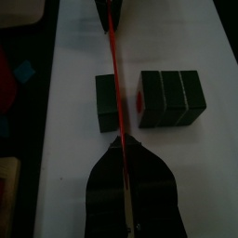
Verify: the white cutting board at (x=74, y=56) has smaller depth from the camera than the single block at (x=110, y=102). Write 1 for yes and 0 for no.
0
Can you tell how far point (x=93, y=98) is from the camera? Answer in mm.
191 mm
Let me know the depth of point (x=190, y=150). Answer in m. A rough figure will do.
0.17 m
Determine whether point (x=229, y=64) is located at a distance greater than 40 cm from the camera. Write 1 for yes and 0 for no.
0
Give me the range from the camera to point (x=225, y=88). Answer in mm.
203 mm
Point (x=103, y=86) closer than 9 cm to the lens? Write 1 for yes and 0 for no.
0
